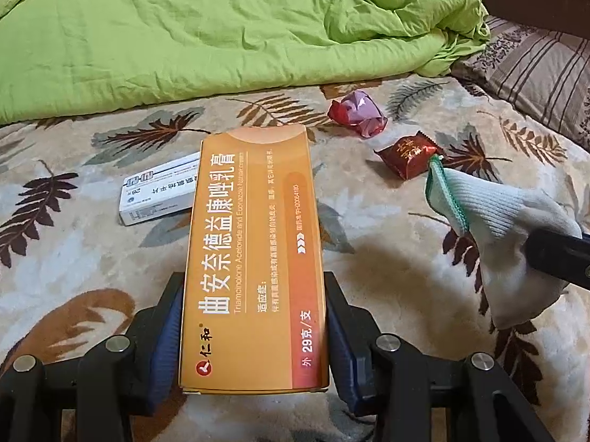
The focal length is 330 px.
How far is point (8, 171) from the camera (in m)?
0.297
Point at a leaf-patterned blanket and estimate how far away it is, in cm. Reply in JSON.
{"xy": [16, 256], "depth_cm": 21.3}
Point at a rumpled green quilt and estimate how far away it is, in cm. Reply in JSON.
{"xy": [176, 16], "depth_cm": 47.3}
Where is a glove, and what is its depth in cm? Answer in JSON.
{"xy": [499, 235], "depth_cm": 11.9}
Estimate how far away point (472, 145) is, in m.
0.341
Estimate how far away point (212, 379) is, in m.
0.085
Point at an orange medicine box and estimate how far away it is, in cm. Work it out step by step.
Location: (256, 265)
Edge pixels: (187, 262), (321, 257)
Span in pixels = √((321 - 187)² + (262 - 257)²) = 134 px
Real span ≈ 4.5 cm
Distance from the camera = focal length · real span / span in pixels = 330 · 4.5 / 134 = 11.1 cm
